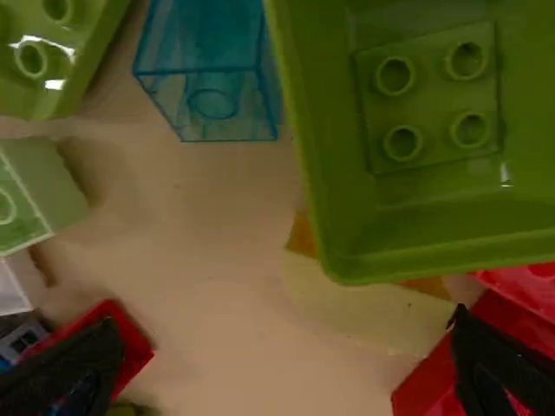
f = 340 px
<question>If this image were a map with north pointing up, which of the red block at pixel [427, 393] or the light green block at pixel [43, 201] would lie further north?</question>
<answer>The light green block</answer>
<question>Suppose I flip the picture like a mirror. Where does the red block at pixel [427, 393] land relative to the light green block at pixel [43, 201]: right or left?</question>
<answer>Left</answer>
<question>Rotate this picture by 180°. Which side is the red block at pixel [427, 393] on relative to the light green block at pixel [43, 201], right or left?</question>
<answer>Left</answer>
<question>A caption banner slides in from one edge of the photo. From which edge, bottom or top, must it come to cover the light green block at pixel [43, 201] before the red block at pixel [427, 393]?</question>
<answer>Top</answer>
